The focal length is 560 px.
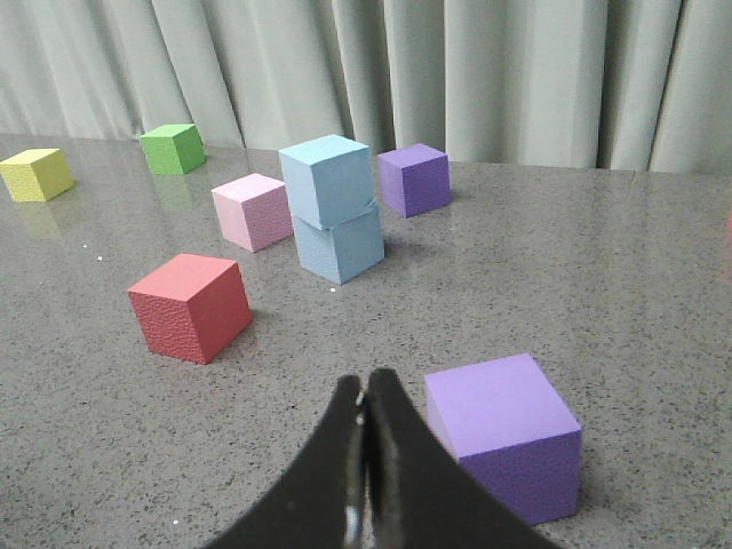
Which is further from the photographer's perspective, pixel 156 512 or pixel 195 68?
pixel 195 68

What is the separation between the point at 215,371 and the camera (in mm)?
436

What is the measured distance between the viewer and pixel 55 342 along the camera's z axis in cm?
49.8

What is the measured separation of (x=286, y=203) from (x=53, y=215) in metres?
0.37

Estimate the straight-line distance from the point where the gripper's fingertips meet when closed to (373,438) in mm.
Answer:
23

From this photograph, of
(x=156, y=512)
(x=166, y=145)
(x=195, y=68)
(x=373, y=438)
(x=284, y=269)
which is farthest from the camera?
(x=195, y=68)

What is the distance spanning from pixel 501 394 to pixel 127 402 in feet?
0.91

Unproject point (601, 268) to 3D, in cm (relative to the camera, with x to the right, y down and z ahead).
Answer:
(21.0, 0.6, 49.8)

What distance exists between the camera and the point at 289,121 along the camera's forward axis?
0.89m

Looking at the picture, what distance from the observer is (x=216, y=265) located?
0.46 metres

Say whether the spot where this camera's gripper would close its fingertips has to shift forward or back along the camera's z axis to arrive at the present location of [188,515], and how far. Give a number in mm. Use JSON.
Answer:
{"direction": "forward", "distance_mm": 208}

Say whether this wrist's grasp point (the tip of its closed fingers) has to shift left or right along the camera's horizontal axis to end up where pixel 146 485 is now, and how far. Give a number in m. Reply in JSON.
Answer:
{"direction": "left", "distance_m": 0.135}

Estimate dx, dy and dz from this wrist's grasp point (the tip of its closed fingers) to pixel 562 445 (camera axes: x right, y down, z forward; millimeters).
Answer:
(92, 55, 152)

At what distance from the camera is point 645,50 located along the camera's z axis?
61.3 cm

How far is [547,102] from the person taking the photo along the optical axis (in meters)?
0.70

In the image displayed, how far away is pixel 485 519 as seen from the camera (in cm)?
6.6

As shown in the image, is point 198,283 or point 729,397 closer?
point 729,397

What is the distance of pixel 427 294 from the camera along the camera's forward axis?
1.620 feet

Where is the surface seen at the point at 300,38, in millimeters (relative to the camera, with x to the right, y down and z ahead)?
(-89, -318, 807)

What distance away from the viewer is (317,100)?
84.2 cm

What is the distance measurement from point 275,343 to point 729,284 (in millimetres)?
368

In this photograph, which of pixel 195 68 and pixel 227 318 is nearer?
pixel 227 318

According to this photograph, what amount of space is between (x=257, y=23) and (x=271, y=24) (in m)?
0.03

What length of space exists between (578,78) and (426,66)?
209 mm

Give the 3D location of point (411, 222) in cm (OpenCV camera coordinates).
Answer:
(5.4, -4.3, 62.2)

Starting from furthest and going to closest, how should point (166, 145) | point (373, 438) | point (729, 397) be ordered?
point (166, 145) > point (729, 397) > point (373, 438)

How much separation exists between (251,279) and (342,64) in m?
0.41
